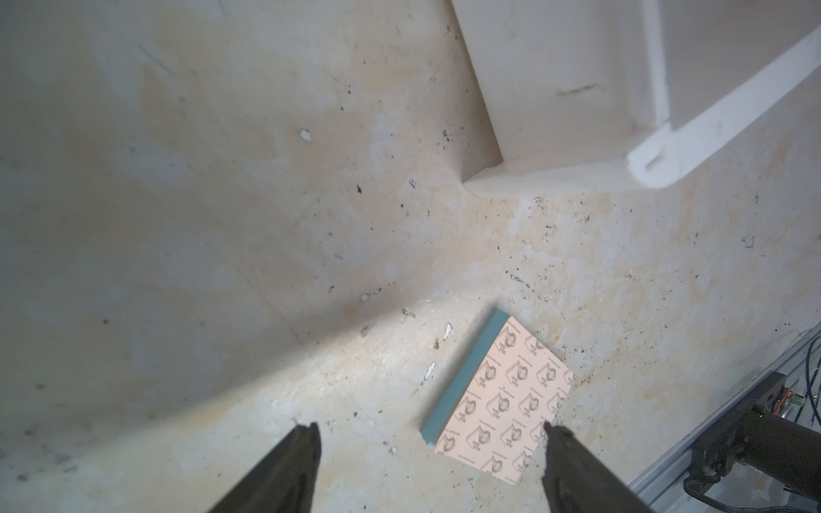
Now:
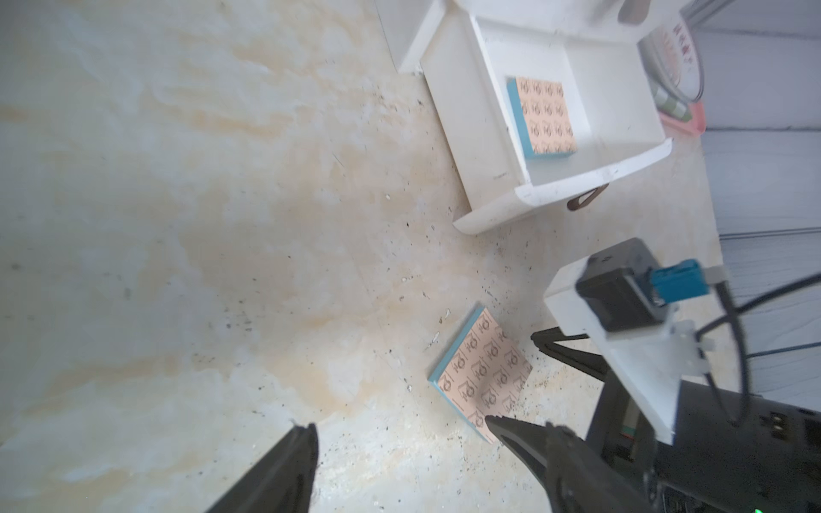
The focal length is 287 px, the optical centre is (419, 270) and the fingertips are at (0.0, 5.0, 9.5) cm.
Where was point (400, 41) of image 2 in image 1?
out of view
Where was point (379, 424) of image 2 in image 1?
[351, 507]
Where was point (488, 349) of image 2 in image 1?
[512, 374]
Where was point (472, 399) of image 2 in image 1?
[488, 445]
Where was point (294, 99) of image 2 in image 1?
out of view
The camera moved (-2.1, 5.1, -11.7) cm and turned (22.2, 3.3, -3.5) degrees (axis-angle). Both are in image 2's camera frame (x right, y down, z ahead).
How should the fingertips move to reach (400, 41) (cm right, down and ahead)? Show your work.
Same point in image 1: out of view, so can't triangulate
Depth ≈ 23.8 cm
Right of the camera ≈ -1.6 cm
Down from the camera ≈ -17.8 cm
From the fingertips = (right, down, depth) - fingertips = (-1.6, -17.8, 23.8) - (0.0, 5.0, 9.5) = (-1.6, -22.8, 14.3) cm
Between the fingers? no
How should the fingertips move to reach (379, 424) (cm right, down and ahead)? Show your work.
Same point in image 1: (351, 507)
Lens distortion: small
Corrected for the turn = (351, 507) rotated by (-22.2, -3.3, 3.5) degrees = (255, 806)
Disparity in y = 806 - 424 = 382 px
Pixels from centre = 806 - 270 = 536 px
Depth = (focal length · move down - pixels from centre · move ahead) / disparity = (287 · 5.1 - 536 · (-11.7)) / 382 = (1463.7 - (-6271.2)) / 382 = 7734.9 / 382 = 20.2 cm
Right of the camera ≈ -2.9 cm
Down from the camera ≈ 10.1 cm
From the fingertips = (right, down, depth) - fingertips = (-2.9, 10.1, 20.2) - (0.0, 5.0, 9.5) = (-2.9, 5.1, 10.7) cm
Between the fingers? no
